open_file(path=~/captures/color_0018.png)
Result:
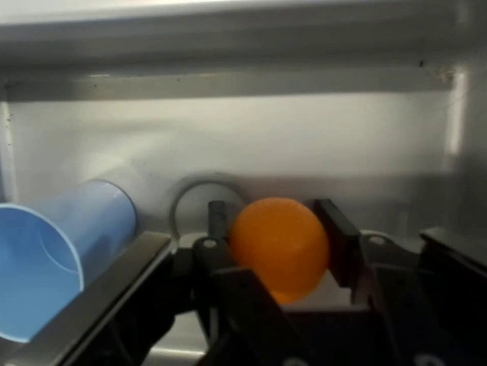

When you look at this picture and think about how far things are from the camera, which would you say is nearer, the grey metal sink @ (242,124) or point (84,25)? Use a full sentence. Between the grey metal sink @ (242,124) and point (84,25), the one more in the foreground is point (84,25).
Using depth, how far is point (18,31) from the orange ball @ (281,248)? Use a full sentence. The vector from point (18,31) to the orange ball @ (281,248) has a length of 11 cm.
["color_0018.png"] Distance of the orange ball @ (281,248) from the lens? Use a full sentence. The depth of the orange ball @ (281,248) is 14 cm.
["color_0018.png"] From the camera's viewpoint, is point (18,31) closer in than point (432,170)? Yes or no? yes
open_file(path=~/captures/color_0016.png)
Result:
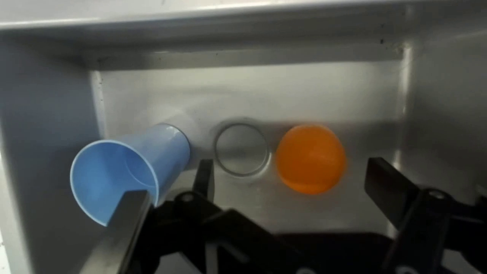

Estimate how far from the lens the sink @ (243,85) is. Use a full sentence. The sink @ (243,85) lies at roughly 18 cm from the camera.
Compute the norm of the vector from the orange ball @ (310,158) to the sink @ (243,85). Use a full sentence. The vector from the orange ball @ (310,158) to the sink @ (243,85) has a length of 7 cm.
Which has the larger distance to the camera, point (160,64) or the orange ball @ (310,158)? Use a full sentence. From the camera's viewpoint, the farther of point (160,64) and the orange ball @ (310,158) is point (160,64).
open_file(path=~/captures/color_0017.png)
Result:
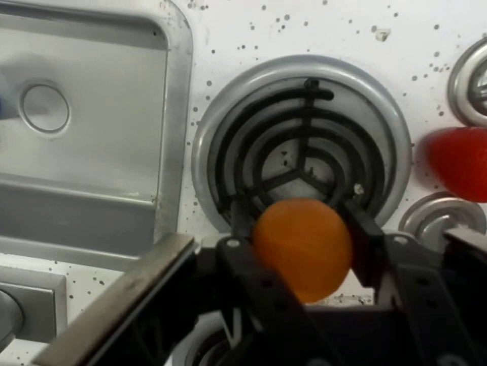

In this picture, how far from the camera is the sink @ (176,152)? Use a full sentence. By my estimate, the sink @ (176,152) is 23 cm from the camera.
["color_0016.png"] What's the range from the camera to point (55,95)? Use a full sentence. Relative to the camera, point (55,95) sits at a depth of 18 cm.
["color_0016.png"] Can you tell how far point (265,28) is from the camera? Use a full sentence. Along the camera's viewing axis, point (265,28) is 14 cm out.
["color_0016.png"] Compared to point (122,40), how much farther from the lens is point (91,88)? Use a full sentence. From the viewpoint, point (91,88) is farther than point (122,40) by approximately 4 cm.
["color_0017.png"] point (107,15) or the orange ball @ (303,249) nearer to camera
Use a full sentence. Measured from the camera, the closer of point (107,15) and the orange ball @ (303,249) is the orange ball @ (303,249).
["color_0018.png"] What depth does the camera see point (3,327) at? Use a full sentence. The depth of point (3,327) is 12 cm.
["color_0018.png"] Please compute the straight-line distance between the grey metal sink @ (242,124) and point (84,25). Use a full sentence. A straight line from the grey metal sink @ (242,124) to point (84,25) would be 8 cm long.
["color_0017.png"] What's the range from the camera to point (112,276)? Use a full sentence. The z-distance from the camera to point (112,276) is 27 cm.
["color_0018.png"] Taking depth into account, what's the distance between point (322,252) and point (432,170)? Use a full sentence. The Euclidean distance from point (322,252) to point (432,170) measures 6 cm.
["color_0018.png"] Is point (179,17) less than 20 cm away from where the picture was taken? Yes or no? yes
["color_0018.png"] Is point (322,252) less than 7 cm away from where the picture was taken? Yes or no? no
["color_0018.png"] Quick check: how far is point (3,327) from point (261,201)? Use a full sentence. As the crow flies, point (3,327) to point (261,201) is 11 cm.
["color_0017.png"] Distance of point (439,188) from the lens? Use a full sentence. The estimated depth of point (439,188) from the camera is 23 cm.
